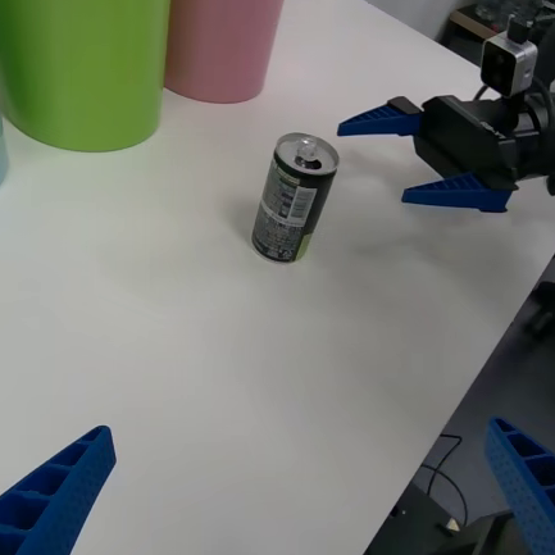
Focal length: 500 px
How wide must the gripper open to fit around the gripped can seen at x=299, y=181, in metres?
Looks like 0.049 metres.
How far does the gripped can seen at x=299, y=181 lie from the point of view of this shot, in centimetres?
Roughly 38.8 centimetres.
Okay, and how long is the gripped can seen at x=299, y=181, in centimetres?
Around 11.0 centimetres long.
